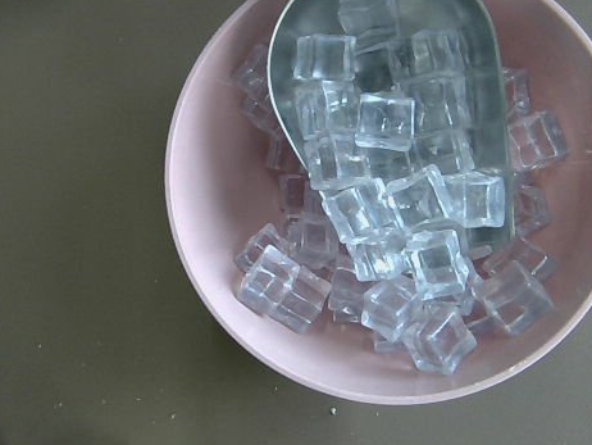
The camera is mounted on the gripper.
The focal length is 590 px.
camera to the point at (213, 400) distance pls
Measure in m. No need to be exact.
0.36 m
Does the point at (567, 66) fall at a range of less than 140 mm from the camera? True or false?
false
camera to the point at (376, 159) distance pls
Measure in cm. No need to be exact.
27 cm
